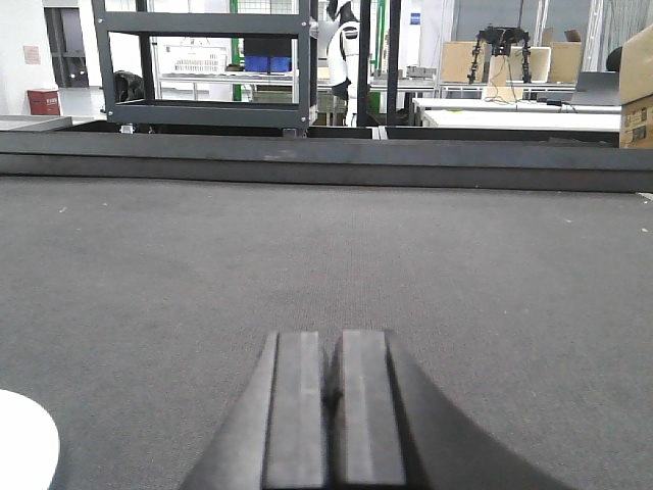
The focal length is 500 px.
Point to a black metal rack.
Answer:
(205, 61)

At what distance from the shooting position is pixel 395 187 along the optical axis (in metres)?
0.975

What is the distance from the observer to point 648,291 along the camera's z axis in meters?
0.532

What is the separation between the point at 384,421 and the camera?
0.081 metres

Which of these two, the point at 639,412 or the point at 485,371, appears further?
the point at 485,371

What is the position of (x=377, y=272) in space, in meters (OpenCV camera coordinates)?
(0.058, 0.049, 0.567)

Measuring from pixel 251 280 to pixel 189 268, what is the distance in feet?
0.258

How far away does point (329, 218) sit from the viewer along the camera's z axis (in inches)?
29.51

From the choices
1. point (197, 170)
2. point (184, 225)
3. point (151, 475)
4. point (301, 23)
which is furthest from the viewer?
point (301, 23)

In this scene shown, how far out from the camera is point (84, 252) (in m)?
0.613

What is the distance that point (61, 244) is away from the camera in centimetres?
63.9

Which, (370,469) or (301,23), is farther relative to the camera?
(301,23)

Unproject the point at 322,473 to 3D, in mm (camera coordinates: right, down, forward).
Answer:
(0, 34, 71)

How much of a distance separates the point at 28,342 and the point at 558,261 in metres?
0.564

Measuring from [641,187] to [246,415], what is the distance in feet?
3.394

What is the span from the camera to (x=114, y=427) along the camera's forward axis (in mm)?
324

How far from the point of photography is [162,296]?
0.506m

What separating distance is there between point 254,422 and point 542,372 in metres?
0.371
